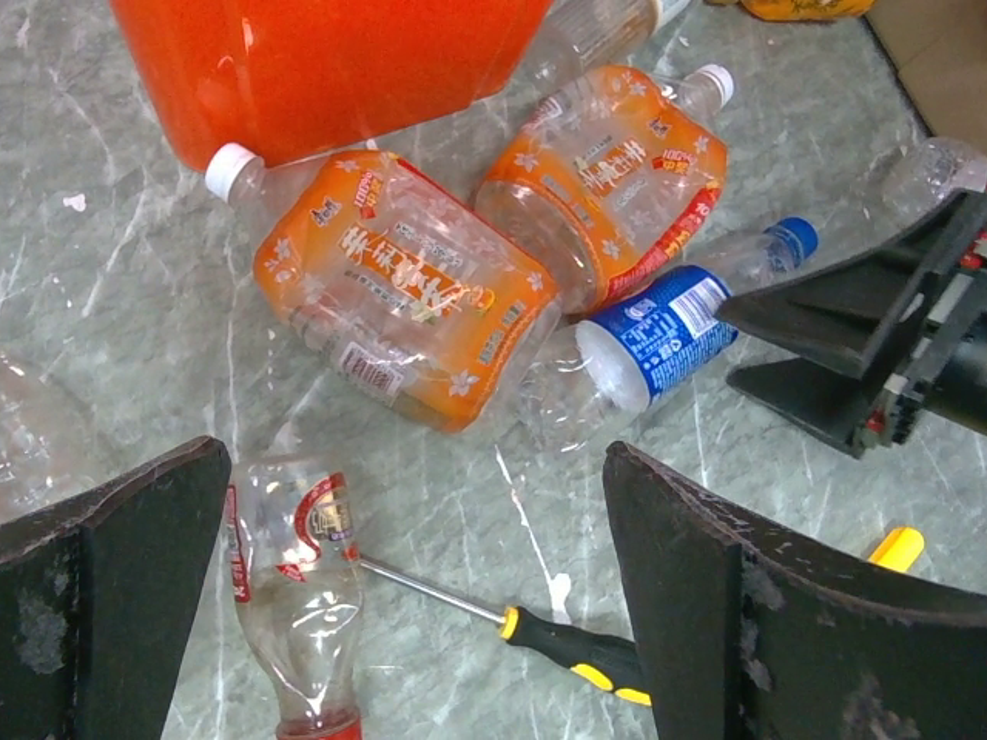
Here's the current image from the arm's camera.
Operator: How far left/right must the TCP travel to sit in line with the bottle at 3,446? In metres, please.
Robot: 0.211 metres to the left.
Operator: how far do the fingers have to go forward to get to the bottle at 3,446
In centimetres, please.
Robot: 9.6 centimetres.
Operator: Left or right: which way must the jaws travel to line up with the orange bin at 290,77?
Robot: Left.
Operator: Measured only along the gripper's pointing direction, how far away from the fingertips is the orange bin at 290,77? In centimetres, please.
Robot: 24.7 centimetres.
